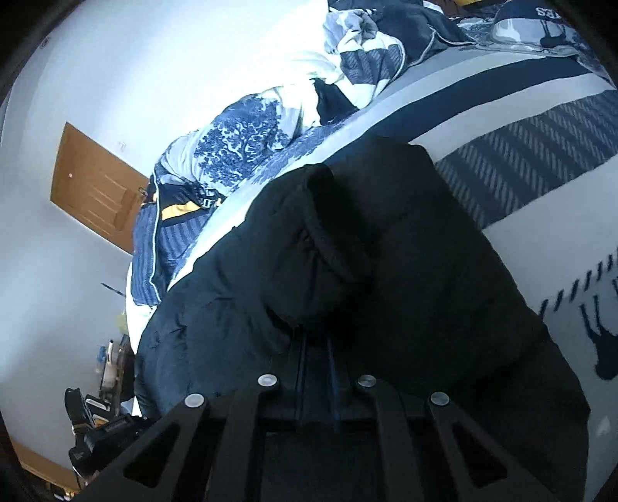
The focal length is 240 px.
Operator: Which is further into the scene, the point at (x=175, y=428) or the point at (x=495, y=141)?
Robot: The point at (x=495, y=141) is more distant.
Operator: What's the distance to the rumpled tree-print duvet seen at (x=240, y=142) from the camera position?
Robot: Maybe 0.534 m.
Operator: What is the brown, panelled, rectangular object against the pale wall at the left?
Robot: It is a wooden door.
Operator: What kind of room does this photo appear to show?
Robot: It appears to be a bedroom.
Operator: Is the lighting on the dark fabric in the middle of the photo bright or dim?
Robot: The lighting on it is dim, so its folds are hard to make out.
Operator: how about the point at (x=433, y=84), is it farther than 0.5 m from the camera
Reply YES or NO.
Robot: NO
